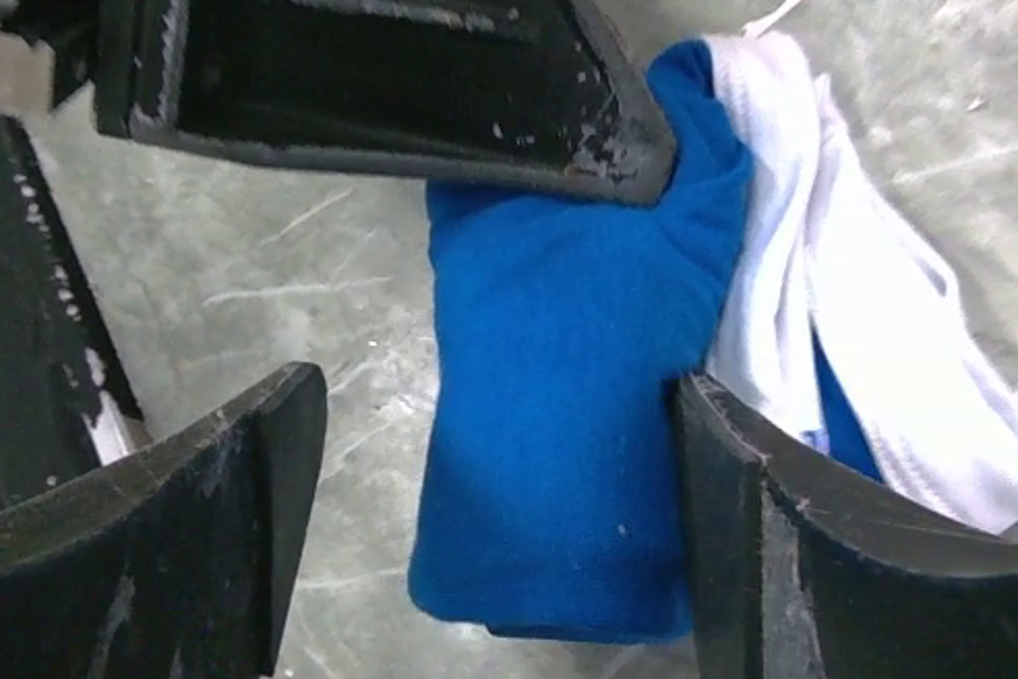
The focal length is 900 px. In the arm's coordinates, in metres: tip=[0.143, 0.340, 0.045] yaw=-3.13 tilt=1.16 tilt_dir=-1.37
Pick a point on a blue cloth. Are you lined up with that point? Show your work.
Blue cloth: at (578, 284)
Going straight down, the gripper lands at: (496, 388)
Offset right in the image ≈ 0.017 m
Offset up in the image ≈ 0.015 m
Image right, in the arm's axes = (cos(yaw), sin(yaw)) = (cos(-3.13), sin(-3.13)) = (-1.000, -0.012)
Image up, in the arm's axes = (-sin(yaw), cos(yaw)) = (0.012, -1.000)
Move = offset right × image right + offset up × image up = 0.017 × (-1.000, -0.012) + 0.015 × (0.012, -1.000) = (-0.017, -0.015) m
Goal = tip + move = (0.143, 0.340) + (-0.017, -0.015) = (0.126, 0.325) m
Distance to move = √((-0.017)² + (-0.015)²) = 0.023 m
Lined up (within 0.02 m)? 0.023 ≥ 0.02, so no
